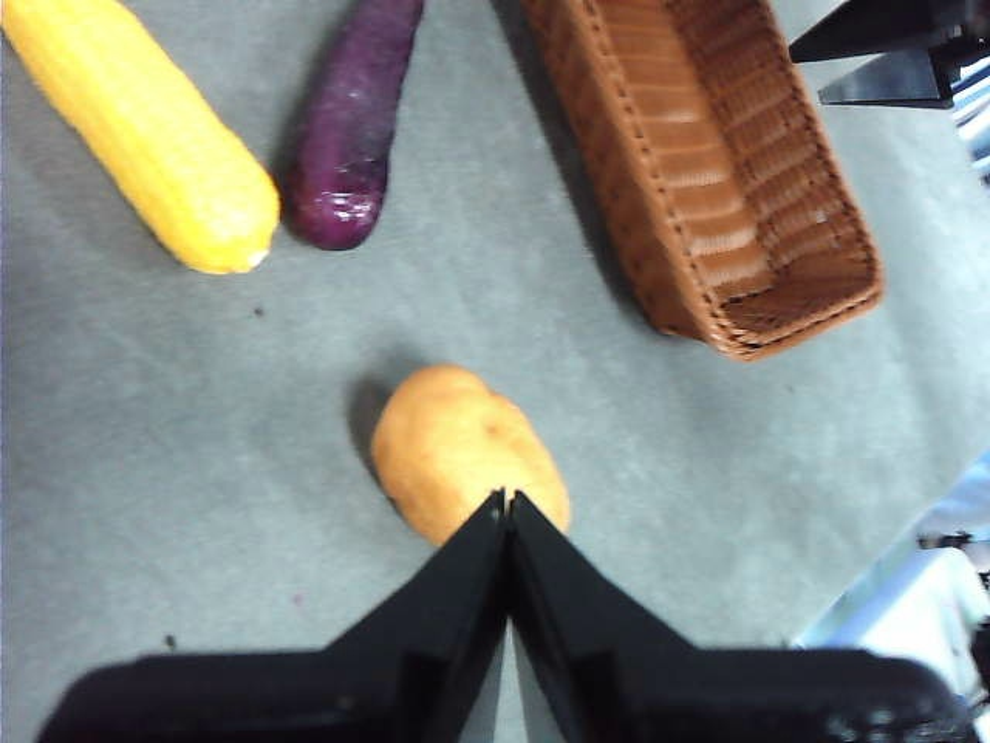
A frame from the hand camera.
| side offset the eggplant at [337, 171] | 6.6 centimetres left |
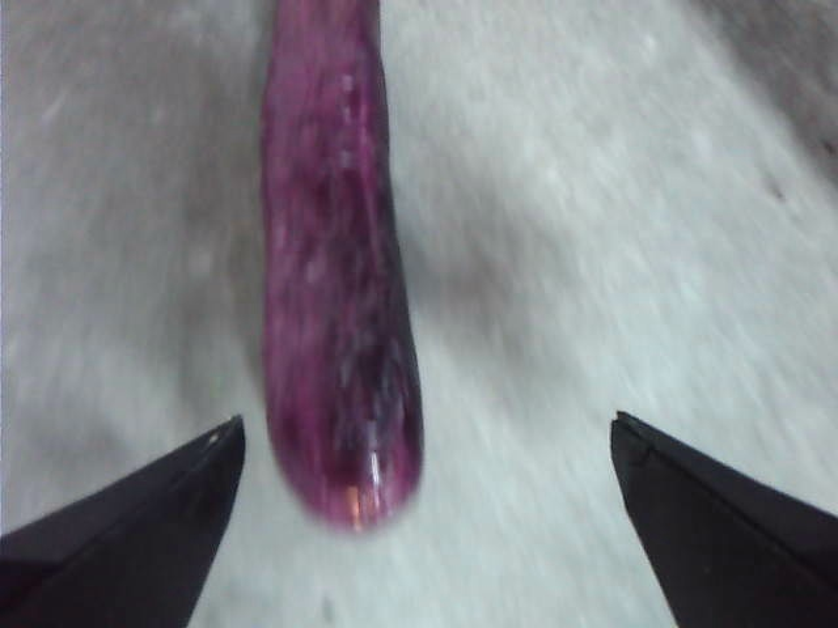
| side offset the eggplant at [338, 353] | 2.2 centimetres left |
